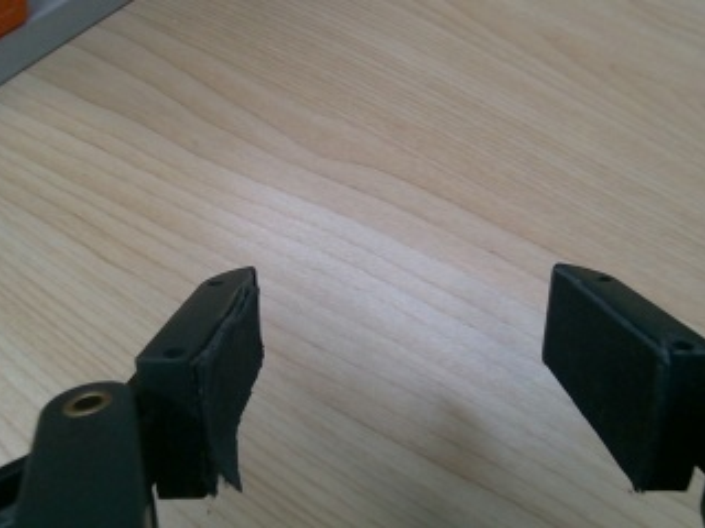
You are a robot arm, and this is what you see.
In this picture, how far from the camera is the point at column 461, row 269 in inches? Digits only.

5.7

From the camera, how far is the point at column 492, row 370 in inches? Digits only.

5.1

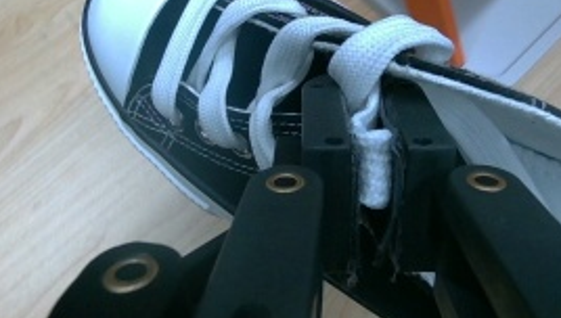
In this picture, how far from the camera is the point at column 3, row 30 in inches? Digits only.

12.3

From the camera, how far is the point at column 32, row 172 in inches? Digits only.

11.2

